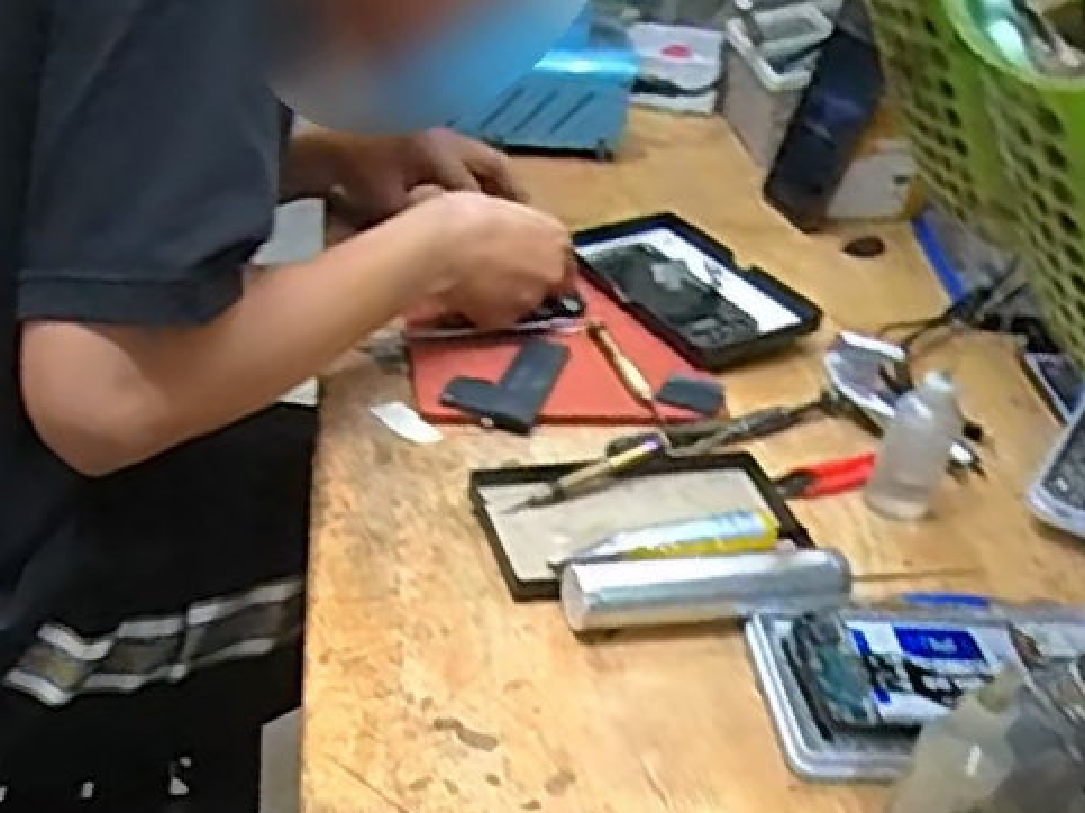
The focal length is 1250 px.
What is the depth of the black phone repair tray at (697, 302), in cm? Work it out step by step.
Endpoints: (591, 227), (784, 351)
True size ≈ 16.4 cm
Size in pixels = sqrt((784 - 591)^2 + (351 - 227)^2) = 229 px
Distance from the camera = focal length * true size / size in pixels = 1250 * 16.4 / 229 = 89.5 cm
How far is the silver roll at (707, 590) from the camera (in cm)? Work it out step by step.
Endpoints: (560, 600), (853, 577)
True size ≈ 14.9 cm
Size in pixels = sqrt((853 - 560)^2 + (600 - 577)^2) = 294 px
Distance from the camera = focal length * true size / size in pixels = 1250 * 14.9 / 294 = 63.4 cm
